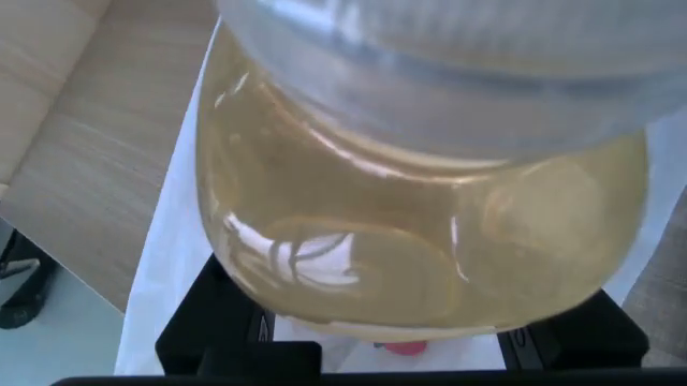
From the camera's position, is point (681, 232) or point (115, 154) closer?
point (681, 232)

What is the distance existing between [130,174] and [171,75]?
0.371 ft

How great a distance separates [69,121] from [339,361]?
1.461 feet

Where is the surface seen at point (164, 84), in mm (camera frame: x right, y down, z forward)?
(-188, -117, 370)

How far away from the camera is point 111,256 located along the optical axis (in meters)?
0.318

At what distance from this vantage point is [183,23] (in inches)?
15.49

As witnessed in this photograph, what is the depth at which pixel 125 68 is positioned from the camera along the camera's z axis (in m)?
0.412

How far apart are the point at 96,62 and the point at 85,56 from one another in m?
0.013

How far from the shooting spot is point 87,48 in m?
0.434

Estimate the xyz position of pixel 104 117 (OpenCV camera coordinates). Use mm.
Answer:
(-271, -88, 397)

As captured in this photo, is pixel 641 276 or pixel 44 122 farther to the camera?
pixel 44 122

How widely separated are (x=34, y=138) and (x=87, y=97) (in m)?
0.079

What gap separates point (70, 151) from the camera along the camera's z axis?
40.4 centimetres

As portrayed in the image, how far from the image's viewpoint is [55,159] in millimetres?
412

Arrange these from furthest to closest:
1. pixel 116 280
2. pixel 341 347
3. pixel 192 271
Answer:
1. pixel 116 280
2. pixel 341 347
3. pixel 192 271

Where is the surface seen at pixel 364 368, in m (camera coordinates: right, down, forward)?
(0.013, 0.096, 0.192)

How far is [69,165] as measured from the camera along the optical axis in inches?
15.58

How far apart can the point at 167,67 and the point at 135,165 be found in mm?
116

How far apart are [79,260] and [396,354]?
0.319m

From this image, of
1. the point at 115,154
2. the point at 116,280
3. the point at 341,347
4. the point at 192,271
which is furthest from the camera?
the point at 115,154

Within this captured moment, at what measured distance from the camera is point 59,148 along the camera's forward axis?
0.417 m

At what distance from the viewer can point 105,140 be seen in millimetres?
381
